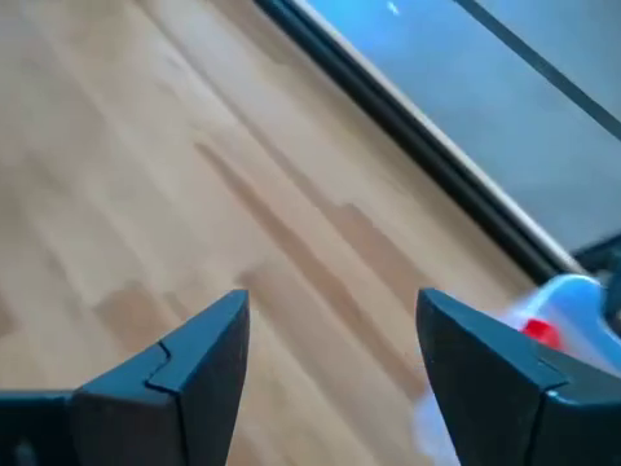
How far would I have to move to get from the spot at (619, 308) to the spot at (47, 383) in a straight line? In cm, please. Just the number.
39.4
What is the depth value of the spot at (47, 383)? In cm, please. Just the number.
26.8
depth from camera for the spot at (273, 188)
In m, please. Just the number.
0.342
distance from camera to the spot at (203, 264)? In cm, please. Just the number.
31.1
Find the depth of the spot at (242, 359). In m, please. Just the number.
0.095
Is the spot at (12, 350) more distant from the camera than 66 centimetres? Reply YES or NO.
NO
